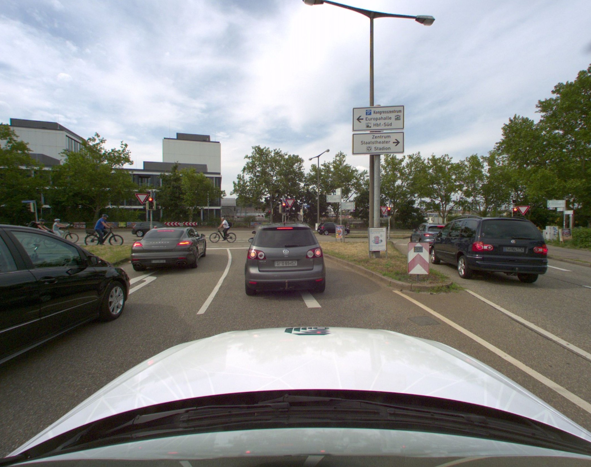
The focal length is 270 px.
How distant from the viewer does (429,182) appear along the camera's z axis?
47574mm

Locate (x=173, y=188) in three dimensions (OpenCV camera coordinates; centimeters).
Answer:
(-1859, -683, 4195)

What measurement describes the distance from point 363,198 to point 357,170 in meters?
5.33

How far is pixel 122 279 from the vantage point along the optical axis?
16.1 feet

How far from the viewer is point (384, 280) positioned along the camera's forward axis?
6797 millimetres

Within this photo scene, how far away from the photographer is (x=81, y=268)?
3986 millimetres

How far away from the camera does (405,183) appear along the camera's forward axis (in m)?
49.8

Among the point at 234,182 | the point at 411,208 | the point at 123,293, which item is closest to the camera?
the point at 123,293

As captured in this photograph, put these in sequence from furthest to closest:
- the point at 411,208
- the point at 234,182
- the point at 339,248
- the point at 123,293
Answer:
the point at 411,208 > the point at 234,182 > the point at 339,248 > the point at 123,293

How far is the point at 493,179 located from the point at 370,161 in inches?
2194

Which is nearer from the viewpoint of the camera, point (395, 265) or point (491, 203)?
point (395, 265)

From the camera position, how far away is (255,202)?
1698 inches

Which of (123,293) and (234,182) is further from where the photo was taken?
(234,182)

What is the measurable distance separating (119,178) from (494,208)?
232 ft

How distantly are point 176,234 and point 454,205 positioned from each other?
5927 centimetres

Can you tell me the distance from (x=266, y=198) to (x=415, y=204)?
2959cm

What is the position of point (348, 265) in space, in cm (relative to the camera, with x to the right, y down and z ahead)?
(185, 108, 940)

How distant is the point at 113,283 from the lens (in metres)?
4.57

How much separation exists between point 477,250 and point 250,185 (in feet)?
128

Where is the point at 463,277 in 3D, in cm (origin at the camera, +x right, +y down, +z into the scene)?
(463, 119, 738)

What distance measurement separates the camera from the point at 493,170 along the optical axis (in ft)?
181

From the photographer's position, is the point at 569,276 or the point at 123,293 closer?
the point at 123,293

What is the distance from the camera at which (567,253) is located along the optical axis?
14.3 meters
